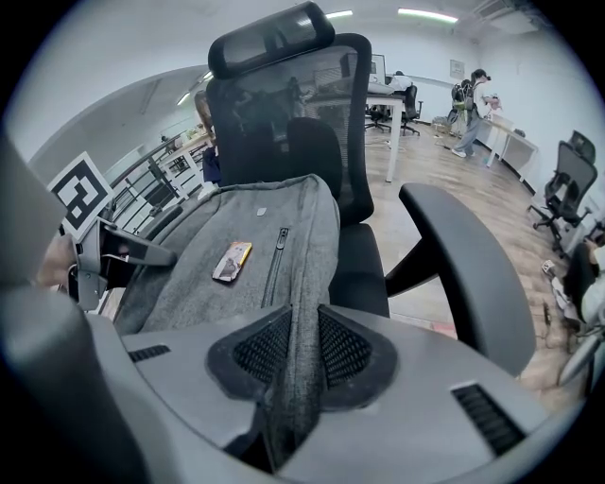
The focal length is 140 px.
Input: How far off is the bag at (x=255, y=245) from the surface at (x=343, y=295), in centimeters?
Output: 19.6 centimeters
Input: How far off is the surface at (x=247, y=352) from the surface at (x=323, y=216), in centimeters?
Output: 14.7 centimeters
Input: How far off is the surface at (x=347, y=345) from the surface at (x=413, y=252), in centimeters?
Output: 20.1 centimeters
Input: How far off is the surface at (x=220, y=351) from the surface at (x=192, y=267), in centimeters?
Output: 16.9 centimeters
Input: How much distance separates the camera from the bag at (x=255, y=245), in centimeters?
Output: 20.1 centimeters
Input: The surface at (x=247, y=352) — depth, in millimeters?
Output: 60 millimeters
